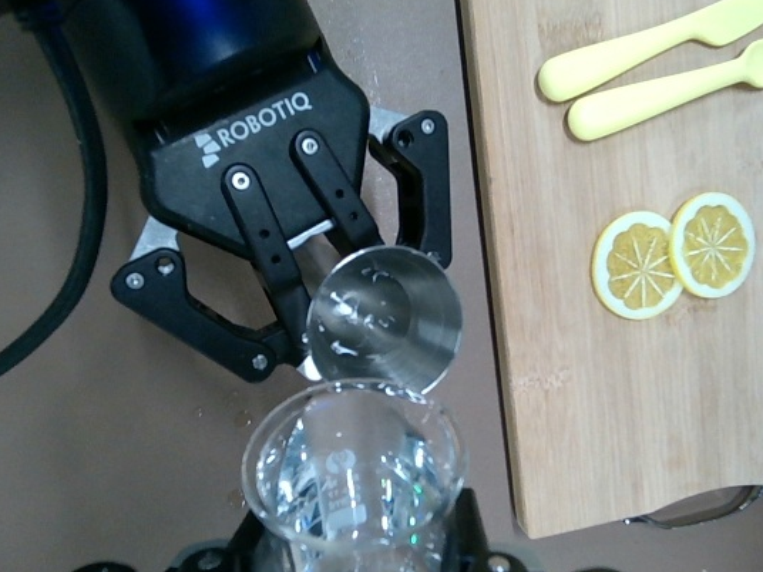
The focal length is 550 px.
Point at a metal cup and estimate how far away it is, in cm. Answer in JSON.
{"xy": [383, 320], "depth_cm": 17.5}
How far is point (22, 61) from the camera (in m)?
0.253
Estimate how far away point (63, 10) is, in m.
0.129
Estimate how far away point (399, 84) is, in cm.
28.5
